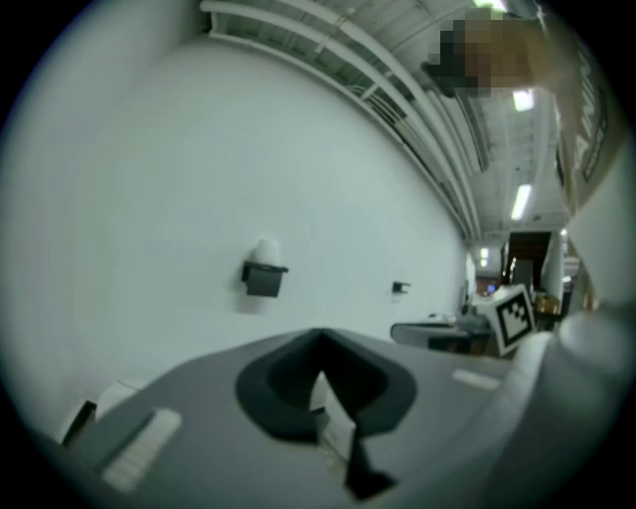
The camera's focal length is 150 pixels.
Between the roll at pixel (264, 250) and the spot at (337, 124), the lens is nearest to the roll at pixel (264, 250).
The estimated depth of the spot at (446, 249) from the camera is 2.168 metres.
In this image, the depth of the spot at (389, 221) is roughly 1.151 metres.
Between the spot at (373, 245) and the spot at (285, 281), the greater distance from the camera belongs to the spot at (373, 245).
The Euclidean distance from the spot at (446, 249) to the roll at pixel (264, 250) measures 2.937 metres.
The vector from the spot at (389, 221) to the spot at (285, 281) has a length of 0.952 metres.
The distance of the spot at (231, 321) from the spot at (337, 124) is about 1.358 metres.
